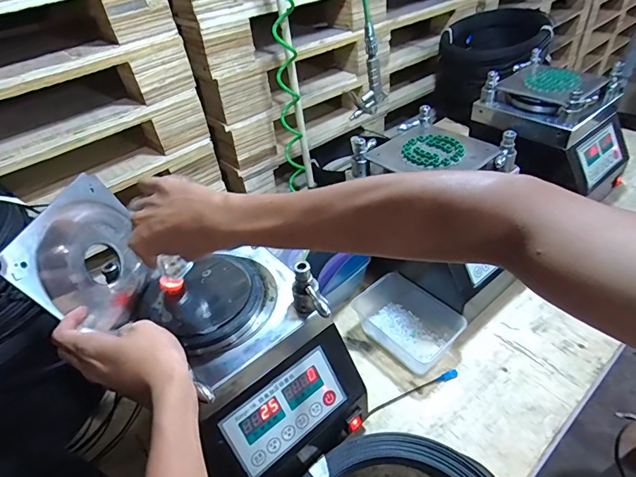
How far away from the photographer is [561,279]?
9.87 inches

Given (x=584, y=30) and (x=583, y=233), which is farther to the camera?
(x=584, y=30)

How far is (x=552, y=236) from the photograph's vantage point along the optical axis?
257 millimetres

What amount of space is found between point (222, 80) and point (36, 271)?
25.38 inches

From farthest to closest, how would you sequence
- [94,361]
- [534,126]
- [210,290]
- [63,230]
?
1. [534,126]
2. [210,290]
3. [63,230]
4. [94,361]

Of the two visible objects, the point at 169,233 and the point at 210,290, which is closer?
the point at 169,233

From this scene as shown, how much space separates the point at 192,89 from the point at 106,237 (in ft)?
1.659

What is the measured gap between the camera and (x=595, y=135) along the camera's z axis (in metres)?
0.833

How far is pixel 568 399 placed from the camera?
2.048 feet

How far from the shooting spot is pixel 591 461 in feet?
4.004

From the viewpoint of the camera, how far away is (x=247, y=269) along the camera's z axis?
1.727ft

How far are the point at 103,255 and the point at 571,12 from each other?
2.278m

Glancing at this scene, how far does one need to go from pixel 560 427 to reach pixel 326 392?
14.28 inches

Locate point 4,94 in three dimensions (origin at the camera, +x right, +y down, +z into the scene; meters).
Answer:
(-0.534, -0.246, 0.682)

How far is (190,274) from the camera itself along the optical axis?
0.520 metres

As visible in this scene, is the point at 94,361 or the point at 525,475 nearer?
the point at 94,361

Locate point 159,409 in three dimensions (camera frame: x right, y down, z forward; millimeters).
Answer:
(-127, 138, 322)

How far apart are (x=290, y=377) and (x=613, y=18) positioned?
2.612 m

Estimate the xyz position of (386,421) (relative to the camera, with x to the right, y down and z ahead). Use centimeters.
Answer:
(10.7, 28.6, 62.5)

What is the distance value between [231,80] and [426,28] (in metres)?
0.785

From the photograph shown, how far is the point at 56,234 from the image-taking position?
434 mm

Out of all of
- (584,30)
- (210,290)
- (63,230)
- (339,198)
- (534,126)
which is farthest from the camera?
(584,30)

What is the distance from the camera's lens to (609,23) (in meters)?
2.132
